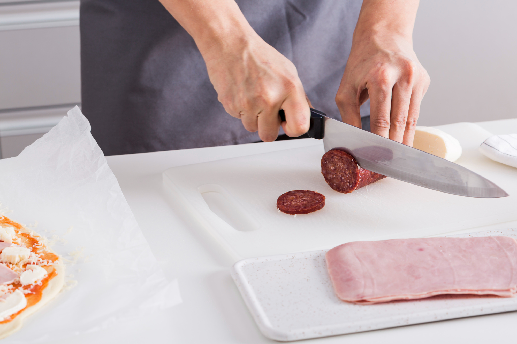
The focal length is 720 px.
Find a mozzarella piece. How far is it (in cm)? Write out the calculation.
Pixel: (436, 143)
Endpoints: (414, 133), (460, 153)
Apparent size = sqrt((460 - 414)^2 + (153 - 133)^2) = 50 px
True size: about 5.6 cm
Depth = focal length * true size / apparent size = 720 * 5.6 / 50 = 80.6 cm
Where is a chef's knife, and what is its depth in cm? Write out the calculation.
Pixel: (399, 159)
Endpoints: (278, 113), (506, 195)
Apparent size = sqrt((506 - 278)^2 + (195 - 113)^2) = 242 px
True size: about 24.0 cm
Depth = focal length * true size / apparent size = 720 * 24.0 / 242 = 71.4 cm
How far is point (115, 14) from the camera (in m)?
0.95
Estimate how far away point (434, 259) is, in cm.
58.7
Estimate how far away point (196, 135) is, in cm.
100.0
